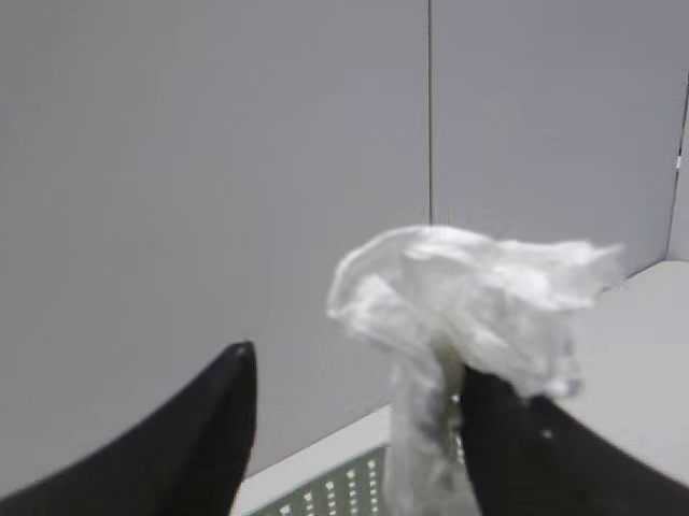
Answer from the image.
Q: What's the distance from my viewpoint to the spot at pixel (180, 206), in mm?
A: 330 mm
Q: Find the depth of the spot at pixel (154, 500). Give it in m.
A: 0.064 m
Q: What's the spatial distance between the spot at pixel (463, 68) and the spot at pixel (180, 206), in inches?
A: 9.8 in
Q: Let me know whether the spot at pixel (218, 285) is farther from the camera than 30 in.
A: No
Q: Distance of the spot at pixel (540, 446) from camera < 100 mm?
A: Yes
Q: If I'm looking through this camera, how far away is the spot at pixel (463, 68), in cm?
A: 42.5 cm
